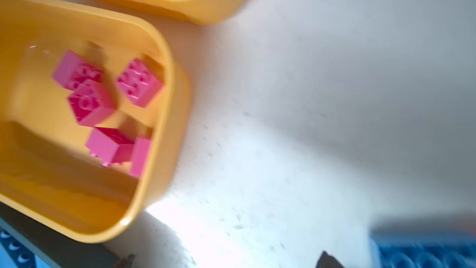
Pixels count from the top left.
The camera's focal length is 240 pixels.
### Give me the range from the camera to the pink brick seen at <138, 83>. Use a full sentence.
Relative to the camera, the pink brick seen at <138, 83> sits at a depth of 226 millimeters.

### Give me the range from the camera to the studs-up blue brick seen at <422, 263>. Use a full sentence.
Relative to the camera, the studs-up blue brick seen at <422, 263> sits at a depth of 166 millimeters.

### Before I do anything, I need to know how wide the pink brick seen at <138, 83> is. Use a full sentence.
The physical width of the pink brick seen at <138, 83> comes out to 36 millimeters.

